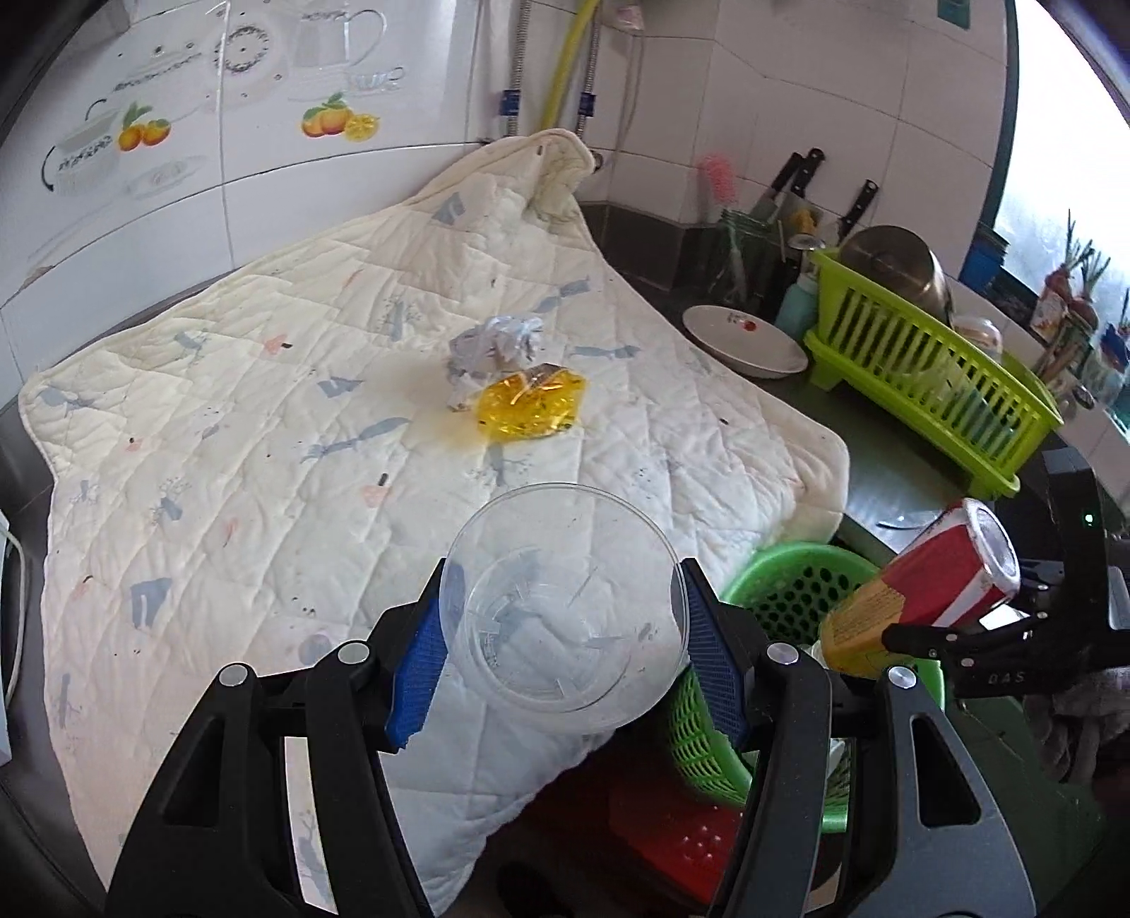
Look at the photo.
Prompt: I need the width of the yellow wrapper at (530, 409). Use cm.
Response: 5.6 cm

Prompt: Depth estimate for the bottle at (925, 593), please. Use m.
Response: 0.168 m

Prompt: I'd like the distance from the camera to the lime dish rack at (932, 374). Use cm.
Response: 39.6 cm

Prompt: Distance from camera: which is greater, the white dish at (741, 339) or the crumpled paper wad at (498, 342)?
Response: the white dish

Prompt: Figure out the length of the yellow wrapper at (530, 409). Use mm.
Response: 94 mm

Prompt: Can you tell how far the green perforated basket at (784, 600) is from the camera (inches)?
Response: 15.8 in

